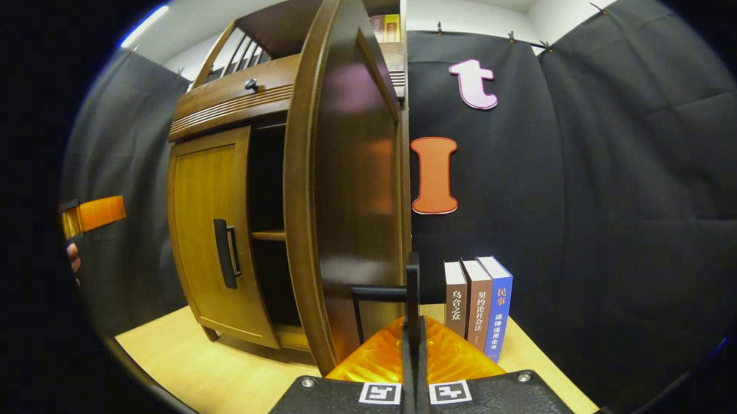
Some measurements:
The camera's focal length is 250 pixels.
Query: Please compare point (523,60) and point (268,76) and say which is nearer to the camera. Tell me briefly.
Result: Point (268,76) is the nearer one.
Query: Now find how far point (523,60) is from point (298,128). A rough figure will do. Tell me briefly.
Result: ~1.29 meters
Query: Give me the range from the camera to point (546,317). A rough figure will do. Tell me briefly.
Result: Depth: 0.75 meters.
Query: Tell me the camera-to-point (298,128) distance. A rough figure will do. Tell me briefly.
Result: It's about 0.11 meters away.
